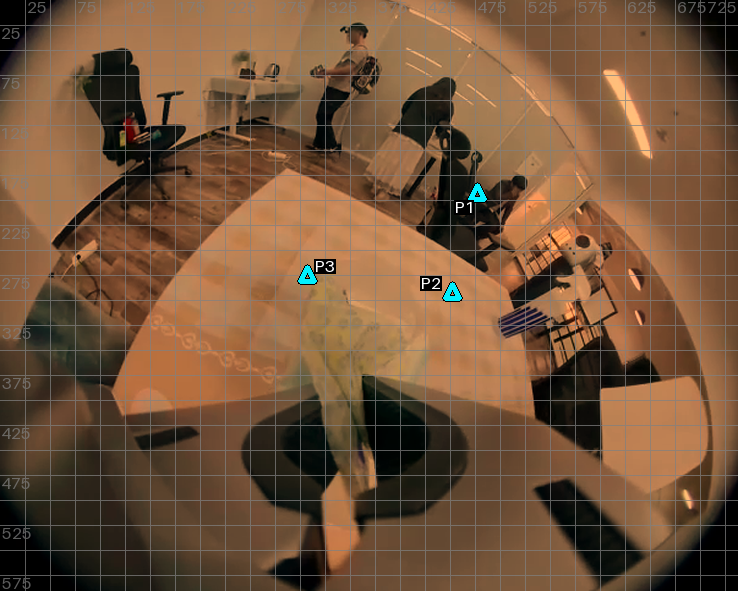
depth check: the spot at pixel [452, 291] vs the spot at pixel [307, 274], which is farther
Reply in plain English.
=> The spot at pixel [452, 291].
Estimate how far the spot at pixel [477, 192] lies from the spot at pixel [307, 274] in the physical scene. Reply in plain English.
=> Approximately 3.50 metres.
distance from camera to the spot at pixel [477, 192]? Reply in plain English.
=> The depth is 2.63 metres.
